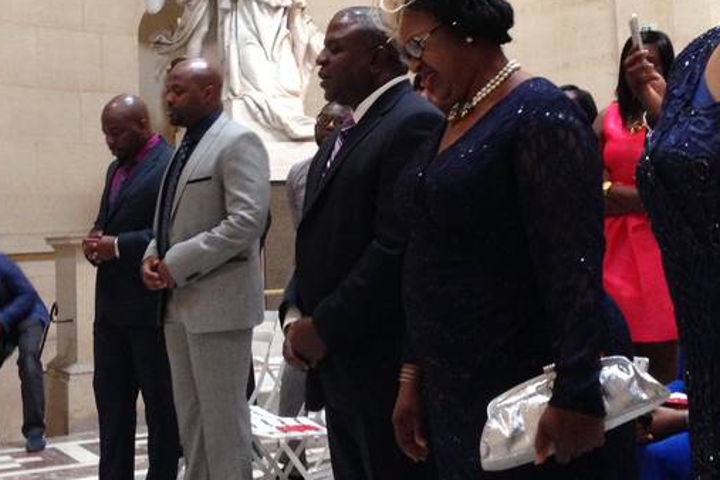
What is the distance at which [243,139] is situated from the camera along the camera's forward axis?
13.6 feet

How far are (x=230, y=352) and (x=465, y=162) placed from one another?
7.05ft

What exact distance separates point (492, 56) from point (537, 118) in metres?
0.28

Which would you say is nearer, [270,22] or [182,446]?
[182,446]

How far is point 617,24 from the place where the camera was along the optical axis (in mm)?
12013

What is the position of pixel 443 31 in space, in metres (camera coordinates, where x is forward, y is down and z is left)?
(2.32, -0.42, -0.17)

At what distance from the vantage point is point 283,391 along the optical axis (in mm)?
3725

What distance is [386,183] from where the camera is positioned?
2.94 meters

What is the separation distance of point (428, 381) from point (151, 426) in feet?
9.10

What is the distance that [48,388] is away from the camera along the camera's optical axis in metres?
8.84

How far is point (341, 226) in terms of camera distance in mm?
3022

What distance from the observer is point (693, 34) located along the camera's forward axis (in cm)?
1067

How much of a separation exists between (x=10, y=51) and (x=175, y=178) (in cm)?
853

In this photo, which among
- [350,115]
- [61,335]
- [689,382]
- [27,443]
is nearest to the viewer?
[689,382]

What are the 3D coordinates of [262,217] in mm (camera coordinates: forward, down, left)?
(4081, -79, 349)

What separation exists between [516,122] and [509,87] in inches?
6.3

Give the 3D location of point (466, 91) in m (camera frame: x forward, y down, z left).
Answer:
(2.30, -0.30, -0.21)

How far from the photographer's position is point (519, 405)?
6.39ft

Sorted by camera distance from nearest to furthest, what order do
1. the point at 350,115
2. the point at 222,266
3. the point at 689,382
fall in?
the point at 689,382 → the point at 222,266 → the point at 350,115

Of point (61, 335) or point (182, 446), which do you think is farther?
point (61, 335)

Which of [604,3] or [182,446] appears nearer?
[182,446]

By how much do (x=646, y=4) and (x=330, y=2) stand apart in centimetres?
423

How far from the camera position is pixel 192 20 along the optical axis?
403 inches
